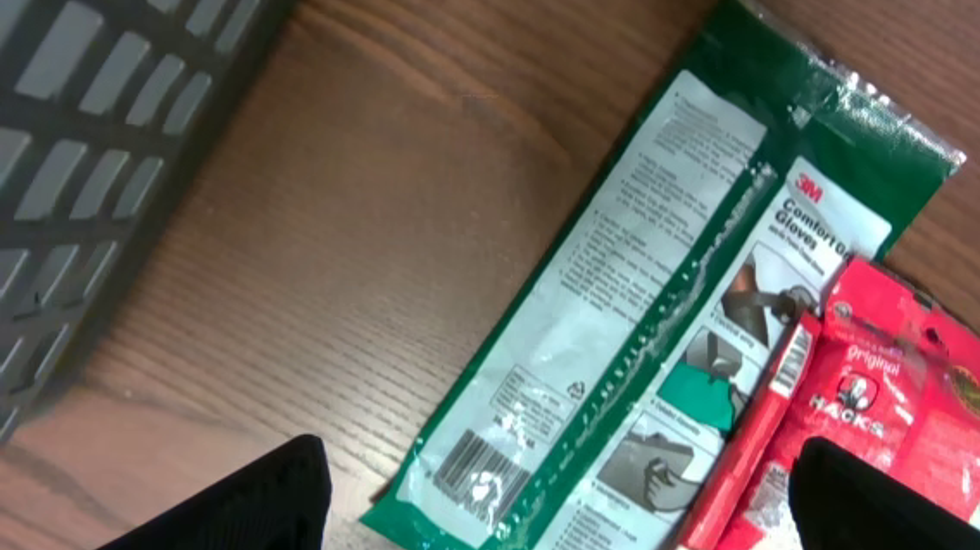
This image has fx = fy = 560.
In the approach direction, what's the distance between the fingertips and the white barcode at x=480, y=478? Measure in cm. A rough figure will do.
About 12 centimetres along the axis.
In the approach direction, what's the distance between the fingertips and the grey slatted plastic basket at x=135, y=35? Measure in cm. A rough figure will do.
About 10 centimetres along the axis.
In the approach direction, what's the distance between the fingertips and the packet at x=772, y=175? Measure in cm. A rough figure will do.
About 18 centimetres along the axis.
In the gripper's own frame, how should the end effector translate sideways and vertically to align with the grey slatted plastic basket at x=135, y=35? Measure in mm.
Shift 121 millimetres left and 63 millimetres up.
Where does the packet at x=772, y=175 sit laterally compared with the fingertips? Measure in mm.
Should be 102 millimetres right.
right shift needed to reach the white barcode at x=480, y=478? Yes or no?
no
